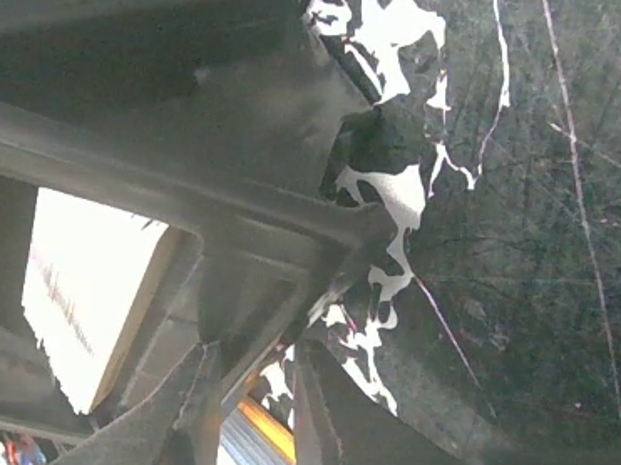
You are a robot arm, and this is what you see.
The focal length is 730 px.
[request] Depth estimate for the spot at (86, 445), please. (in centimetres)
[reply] Relative to the camera, the spot at (86, 445) sits at a depth of 8.8 cm.
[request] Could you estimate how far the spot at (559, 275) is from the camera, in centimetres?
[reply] The spot at (559, 275) sits 12.1 cm from the camera.
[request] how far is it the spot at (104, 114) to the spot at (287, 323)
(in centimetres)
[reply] As the crow flies, the spot at (104, 114) to the spot at (287, 323) is 4.7 cm.
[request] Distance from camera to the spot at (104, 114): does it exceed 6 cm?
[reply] yes
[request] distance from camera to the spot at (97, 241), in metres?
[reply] The spot at (97, 241) appears at a camera distance of 0.132 m.
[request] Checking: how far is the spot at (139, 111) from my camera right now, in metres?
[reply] The depth of the spot at (139, 111) is 0.114 m.
